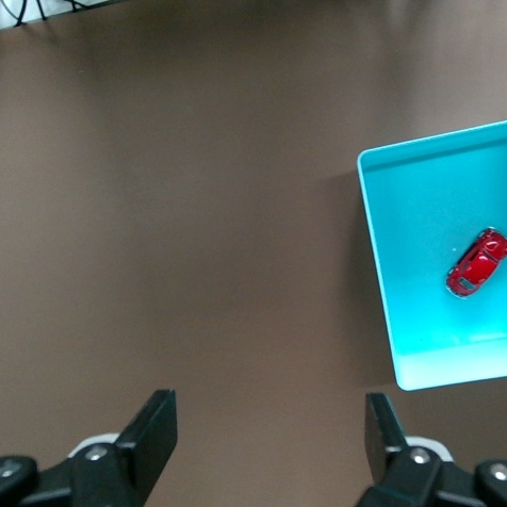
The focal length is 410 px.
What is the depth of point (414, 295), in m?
0.632
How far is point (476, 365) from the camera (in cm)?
56.9
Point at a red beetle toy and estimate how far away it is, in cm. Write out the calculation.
Location: (491, 247)
Opposite edges: (453, 293), (502, 234)
Span in the image = √((502 - 453)² + (293 - 234)²) = 77 px
Physical span ≈ 10.9 cm
Distance from the camera = focal length × physical span / span in the image = 410 × 10.9 / 77 = 58.0 cm
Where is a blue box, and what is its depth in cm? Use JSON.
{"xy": [434, 191], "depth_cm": 61.0}
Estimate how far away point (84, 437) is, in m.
0.726
